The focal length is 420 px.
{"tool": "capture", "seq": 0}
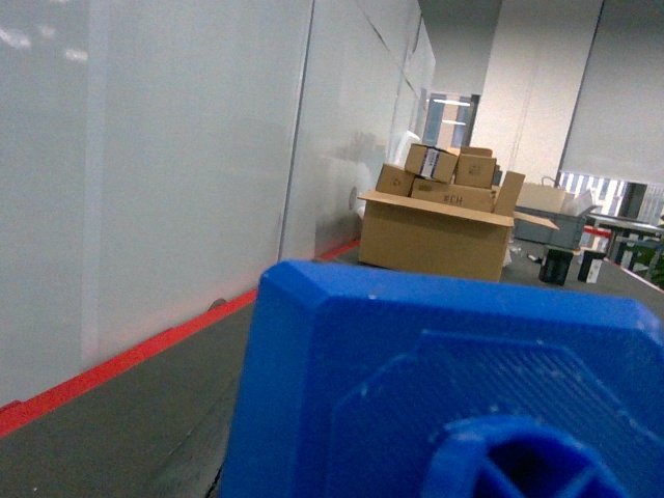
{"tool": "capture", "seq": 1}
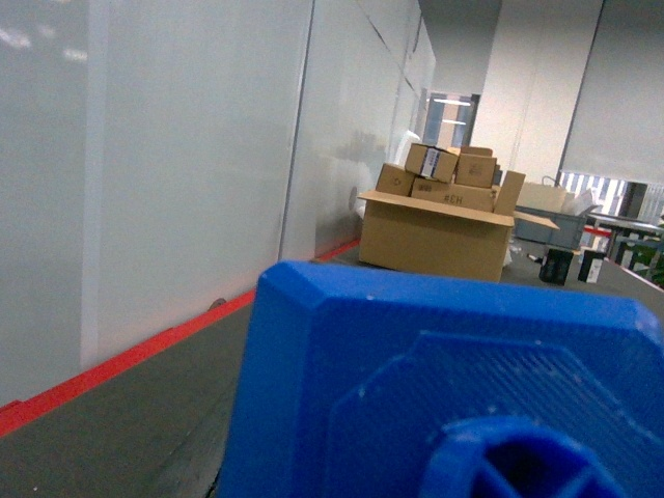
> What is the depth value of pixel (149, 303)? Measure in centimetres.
Approximately 73.7 cm
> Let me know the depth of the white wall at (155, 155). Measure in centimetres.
Approximately 68.3 cm
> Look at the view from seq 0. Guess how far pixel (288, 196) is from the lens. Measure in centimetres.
Approximately 120.2 cm
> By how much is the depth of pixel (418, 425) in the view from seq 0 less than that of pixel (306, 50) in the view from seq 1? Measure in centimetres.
106.1 cm
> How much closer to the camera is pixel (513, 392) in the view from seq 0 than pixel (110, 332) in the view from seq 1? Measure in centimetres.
58.8 cm
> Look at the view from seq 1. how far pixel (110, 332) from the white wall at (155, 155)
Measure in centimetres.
Approximately 29.5 cm
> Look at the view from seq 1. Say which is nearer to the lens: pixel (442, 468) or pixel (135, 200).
Pixel (442, 468)
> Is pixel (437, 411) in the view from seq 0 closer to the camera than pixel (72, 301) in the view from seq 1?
Yes
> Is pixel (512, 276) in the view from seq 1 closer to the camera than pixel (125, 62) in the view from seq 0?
No
